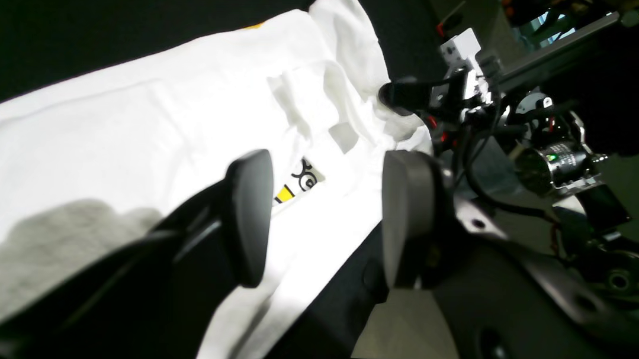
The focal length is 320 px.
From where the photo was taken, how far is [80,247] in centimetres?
16.2

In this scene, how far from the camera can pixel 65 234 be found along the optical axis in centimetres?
16.0

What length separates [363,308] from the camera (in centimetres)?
26.6

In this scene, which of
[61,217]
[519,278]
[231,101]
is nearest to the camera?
[519,278]

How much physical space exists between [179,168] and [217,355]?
114 mm

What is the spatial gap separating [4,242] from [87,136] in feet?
0.207

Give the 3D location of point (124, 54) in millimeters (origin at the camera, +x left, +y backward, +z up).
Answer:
(122, -211, 78)

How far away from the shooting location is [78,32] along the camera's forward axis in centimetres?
19.8

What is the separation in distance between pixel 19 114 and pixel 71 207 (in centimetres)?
5.1

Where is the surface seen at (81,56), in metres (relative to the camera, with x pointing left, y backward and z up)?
(0.137, -0.195, 0.071)

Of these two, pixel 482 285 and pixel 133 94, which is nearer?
pixel 482 285

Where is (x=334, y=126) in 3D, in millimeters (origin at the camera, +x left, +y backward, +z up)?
(-14, -299, 49)

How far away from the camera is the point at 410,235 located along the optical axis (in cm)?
8.0

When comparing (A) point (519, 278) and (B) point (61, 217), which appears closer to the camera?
(A) point (519, 278)

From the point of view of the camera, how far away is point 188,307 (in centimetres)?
7.4

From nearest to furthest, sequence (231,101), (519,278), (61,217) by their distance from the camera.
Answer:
(519,278) → (61,217) → (231,101)

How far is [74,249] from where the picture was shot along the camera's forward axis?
16.0 cm

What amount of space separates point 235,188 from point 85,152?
135 mm

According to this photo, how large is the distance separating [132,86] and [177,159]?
0.051m

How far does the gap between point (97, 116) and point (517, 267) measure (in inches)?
8.30

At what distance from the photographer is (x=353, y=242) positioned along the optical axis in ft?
0.909

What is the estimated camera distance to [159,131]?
20.4cm

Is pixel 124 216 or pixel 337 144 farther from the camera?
pixel 337 144
